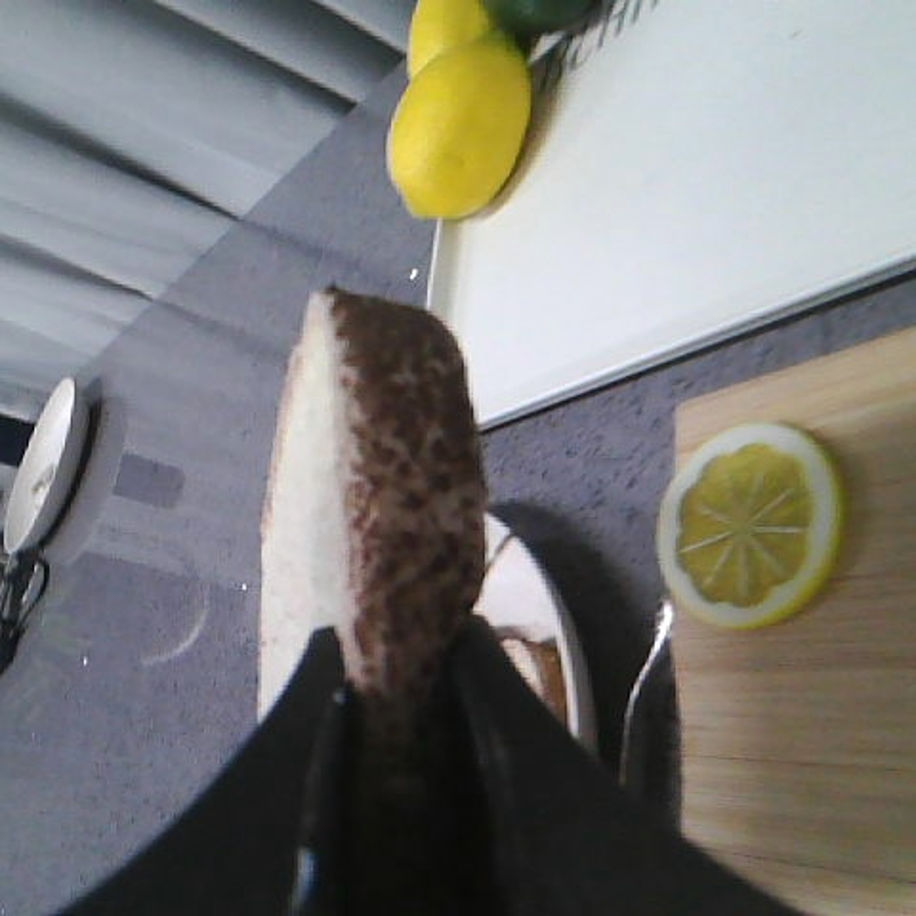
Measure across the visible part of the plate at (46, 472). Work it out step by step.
Actual size ≈ 19.1 cm
Edges: (15, 553), (78, 393)
Size in pixels = √((78 - 15)² + (553 - 393)²) = 172 px
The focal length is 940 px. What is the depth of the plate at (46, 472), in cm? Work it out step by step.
Depth = focal length × actual size / size in pixels = 940 × 19.1 / 172 = 104.4 cm
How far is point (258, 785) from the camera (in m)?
0.078
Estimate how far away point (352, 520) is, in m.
0.106
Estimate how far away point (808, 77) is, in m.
0.323
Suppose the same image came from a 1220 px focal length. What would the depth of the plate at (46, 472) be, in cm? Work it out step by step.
Depth = focal length × actual size / size in pixels = 1220 × 19.1 / 172 = 135.5 cm
